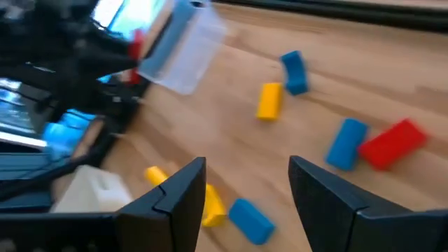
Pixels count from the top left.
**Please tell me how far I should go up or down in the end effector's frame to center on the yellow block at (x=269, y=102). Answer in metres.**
It's 0.037 meters down in the gripper's frame.

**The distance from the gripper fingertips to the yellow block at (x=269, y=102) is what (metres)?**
roughly 0.273 meters

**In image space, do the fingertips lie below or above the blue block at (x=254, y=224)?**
In the shot, the fingertips are above the blue block at (x=254, y=224).

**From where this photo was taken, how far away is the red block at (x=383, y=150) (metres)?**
Roughly 0.251 meters.

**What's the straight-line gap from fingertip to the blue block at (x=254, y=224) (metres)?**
0.226 meters from the fingertips.

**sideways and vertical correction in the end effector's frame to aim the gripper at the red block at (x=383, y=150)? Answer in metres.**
You'd move 0.161 meters right and 0.057 meters down.

